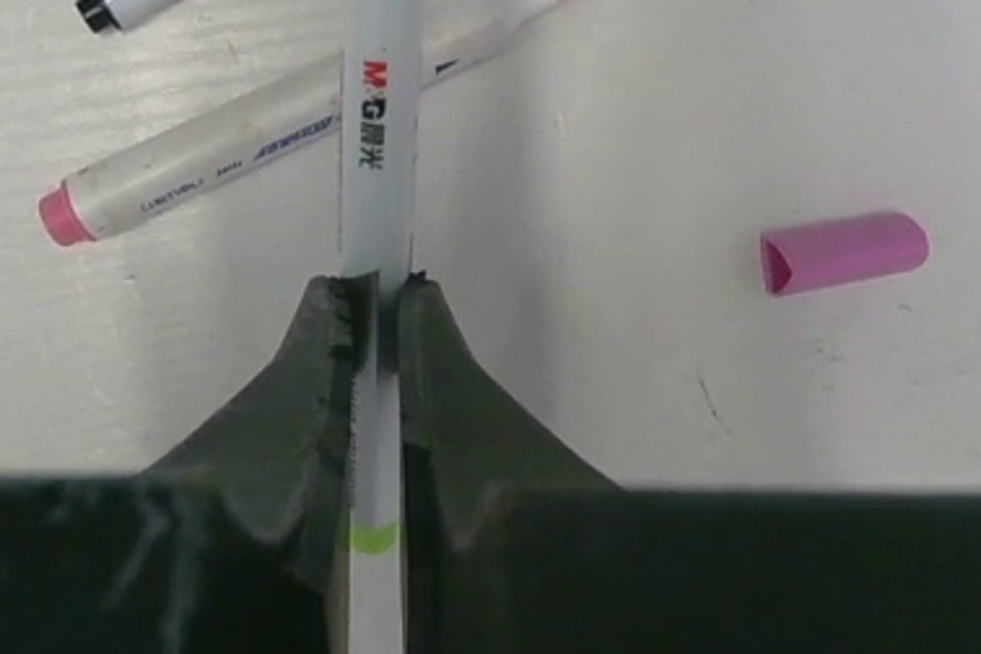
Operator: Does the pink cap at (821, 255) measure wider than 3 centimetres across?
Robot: nope
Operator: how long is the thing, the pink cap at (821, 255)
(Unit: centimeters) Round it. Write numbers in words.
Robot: three centimetres
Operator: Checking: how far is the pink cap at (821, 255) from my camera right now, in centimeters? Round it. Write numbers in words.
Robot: twenty centimetres
